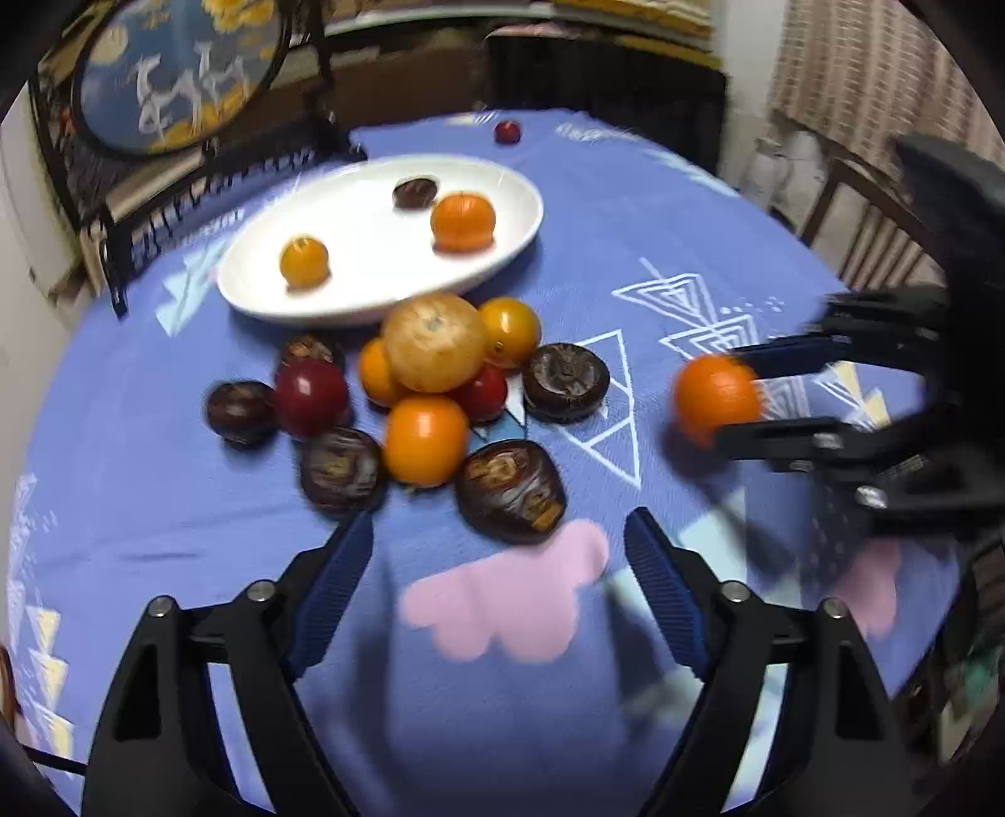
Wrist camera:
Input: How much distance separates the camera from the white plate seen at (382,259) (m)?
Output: It's 0.259 meters away.
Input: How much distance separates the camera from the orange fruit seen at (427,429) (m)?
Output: It's 0.149 meters away.
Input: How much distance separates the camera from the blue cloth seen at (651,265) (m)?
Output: It's 0.263 meters away.
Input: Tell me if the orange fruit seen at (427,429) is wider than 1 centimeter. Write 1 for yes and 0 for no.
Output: 1
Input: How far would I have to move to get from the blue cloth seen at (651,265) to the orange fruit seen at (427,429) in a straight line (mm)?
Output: It comes to 220 millimeters.
